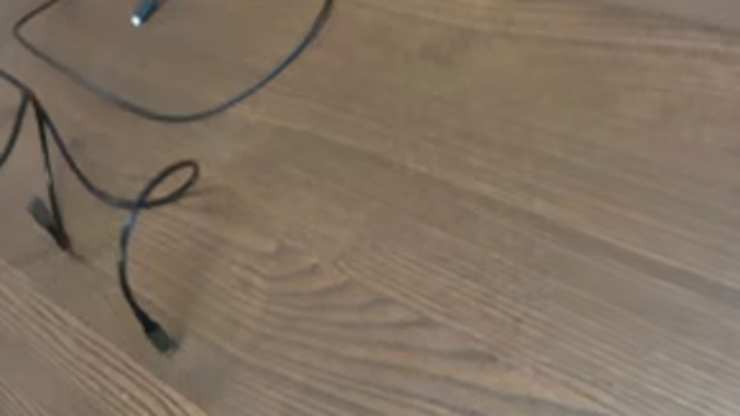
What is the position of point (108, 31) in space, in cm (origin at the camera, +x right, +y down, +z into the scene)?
(-24.7, -16.4, 81.0)

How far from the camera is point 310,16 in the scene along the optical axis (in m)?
0.702

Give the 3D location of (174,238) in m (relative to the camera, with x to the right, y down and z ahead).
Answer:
(-0.146, 0.024, 0.626)

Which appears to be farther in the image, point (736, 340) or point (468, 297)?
point (468, 297)

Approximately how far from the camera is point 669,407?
1.365ft

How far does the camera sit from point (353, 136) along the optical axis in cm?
60.8

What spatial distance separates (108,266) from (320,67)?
0.224 m

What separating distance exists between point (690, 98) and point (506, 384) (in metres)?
0.212

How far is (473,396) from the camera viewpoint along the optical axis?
46.1 cm

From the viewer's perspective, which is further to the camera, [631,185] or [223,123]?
[223,123]

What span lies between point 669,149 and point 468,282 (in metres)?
0.144

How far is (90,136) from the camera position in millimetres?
733

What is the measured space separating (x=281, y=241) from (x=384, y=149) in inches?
3.79

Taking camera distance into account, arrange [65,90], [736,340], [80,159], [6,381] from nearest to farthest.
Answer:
[736,340], [6,381], [80,159], [65,90]

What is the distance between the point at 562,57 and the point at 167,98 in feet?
1.100

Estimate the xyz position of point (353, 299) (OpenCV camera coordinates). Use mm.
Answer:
(-10, 60, 530)

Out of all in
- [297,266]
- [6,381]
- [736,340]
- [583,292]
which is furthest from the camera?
[6,381]

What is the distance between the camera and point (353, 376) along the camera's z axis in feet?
1.636

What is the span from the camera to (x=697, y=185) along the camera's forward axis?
48.0 cm

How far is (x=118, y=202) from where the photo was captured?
67.3 cm

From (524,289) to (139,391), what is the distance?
27.1 centimetres

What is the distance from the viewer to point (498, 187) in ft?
1.754

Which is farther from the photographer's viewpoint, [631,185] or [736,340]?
[631,185]
